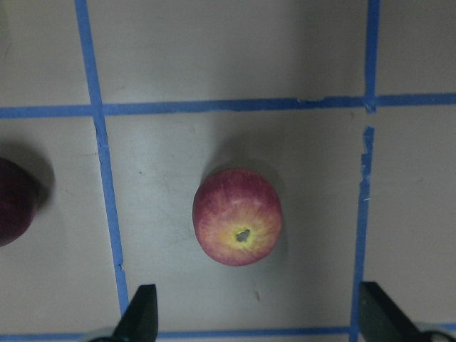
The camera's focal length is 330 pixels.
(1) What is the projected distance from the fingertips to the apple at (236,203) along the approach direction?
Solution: About 8.7 cm along the axis.
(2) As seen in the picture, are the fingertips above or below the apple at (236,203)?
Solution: In the picture, the fingertips are below the apple at (236,203).
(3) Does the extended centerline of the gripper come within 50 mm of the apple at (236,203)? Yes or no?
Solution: Yes
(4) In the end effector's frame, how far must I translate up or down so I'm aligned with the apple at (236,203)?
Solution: The gripper should go 2.5 cm up.
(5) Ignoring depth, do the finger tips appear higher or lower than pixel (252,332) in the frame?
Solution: The finger tips are higher in the frame.
